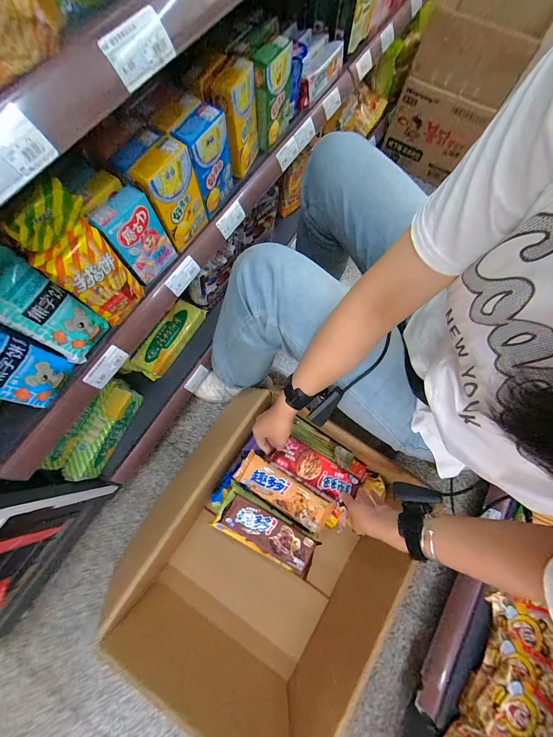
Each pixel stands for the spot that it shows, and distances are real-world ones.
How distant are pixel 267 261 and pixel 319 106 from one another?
57.1cm

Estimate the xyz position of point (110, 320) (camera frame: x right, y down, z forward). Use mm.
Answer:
(-287, -83, 477)

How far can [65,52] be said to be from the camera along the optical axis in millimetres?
247

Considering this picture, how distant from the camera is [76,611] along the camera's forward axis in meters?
0.713

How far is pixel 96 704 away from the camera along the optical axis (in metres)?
0.661

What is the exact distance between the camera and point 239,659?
614mm

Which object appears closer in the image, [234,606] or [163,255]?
[163,255]

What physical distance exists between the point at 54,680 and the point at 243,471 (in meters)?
0.696

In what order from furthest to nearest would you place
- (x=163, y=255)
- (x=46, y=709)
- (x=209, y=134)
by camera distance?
1. (x=46, y=709)
2. (x=163, y=255)
3. (x=209, y=134)

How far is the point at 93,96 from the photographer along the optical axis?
0.268m

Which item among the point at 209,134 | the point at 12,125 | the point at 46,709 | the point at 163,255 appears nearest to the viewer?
the point at 12,125

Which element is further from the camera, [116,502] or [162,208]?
[116,502]

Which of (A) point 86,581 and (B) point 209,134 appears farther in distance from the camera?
(A) point 86,581

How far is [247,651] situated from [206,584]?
17.6 cm

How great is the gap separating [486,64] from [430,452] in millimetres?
1158

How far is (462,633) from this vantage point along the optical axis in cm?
63.7

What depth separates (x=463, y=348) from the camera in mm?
280

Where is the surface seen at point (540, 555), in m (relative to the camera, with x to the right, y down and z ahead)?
(0.310, 0.220, 0.323)

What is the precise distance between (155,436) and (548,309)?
0.882 meters

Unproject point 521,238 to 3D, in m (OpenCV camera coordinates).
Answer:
(0.183, -0.098, 0.206)

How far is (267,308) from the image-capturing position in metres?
0.429

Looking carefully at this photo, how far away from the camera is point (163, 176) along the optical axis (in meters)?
0.412

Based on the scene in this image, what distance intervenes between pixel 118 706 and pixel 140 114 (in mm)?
1234
